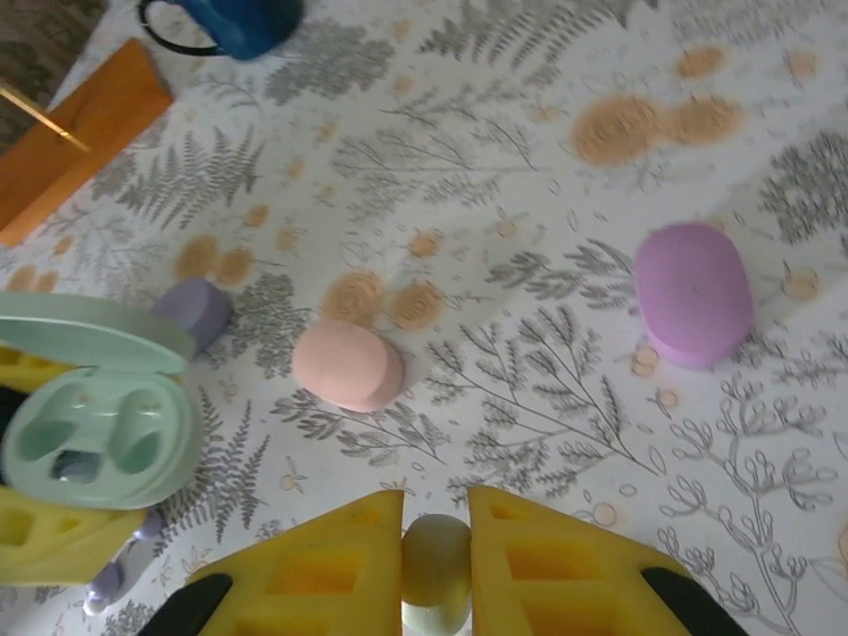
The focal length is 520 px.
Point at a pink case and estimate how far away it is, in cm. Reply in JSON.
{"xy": [693, 292], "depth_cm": 20.3}
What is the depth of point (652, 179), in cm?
25.7
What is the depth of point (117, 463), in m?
0.145
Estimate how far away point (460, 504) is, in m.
0.235
